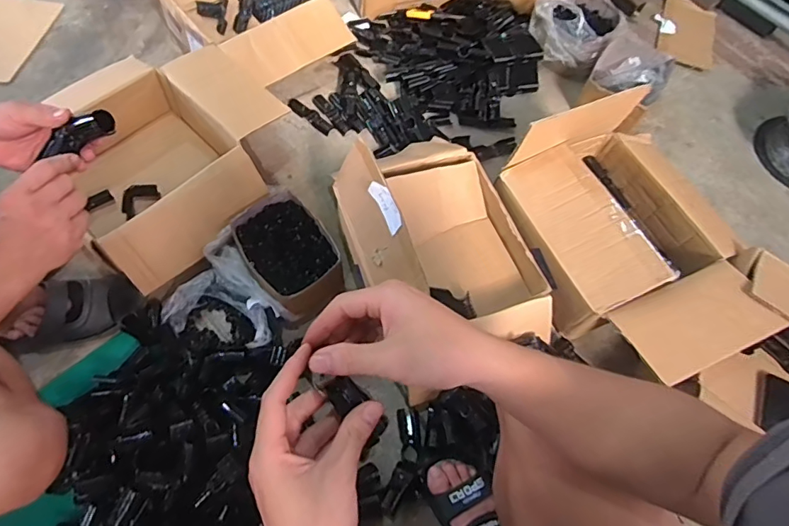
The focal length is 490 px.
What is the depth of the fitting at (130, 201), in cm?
101.0
